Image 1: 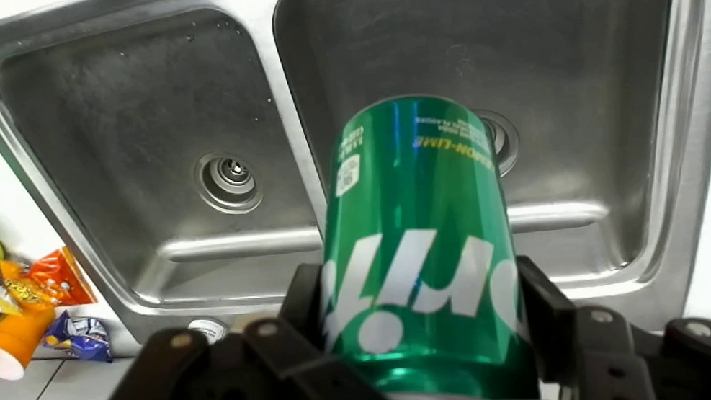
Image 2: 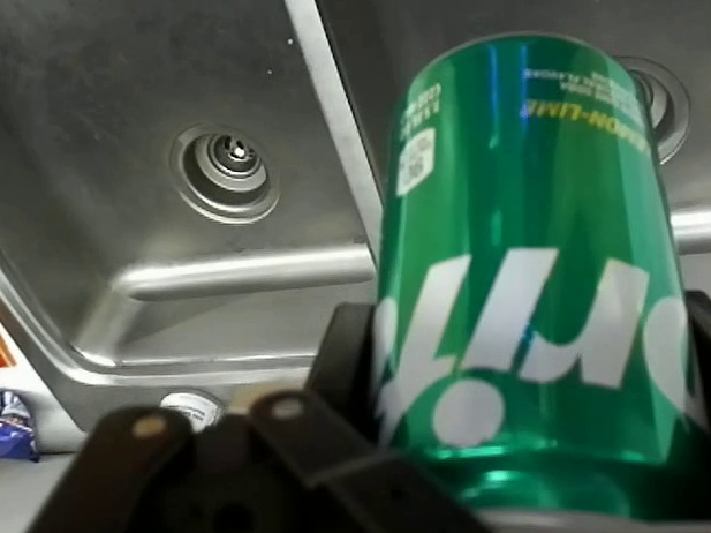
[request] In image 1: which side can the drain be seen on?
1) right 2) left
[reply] 1
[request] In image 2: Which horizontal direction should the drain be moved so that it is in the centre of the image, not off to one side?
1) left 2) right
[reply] 1
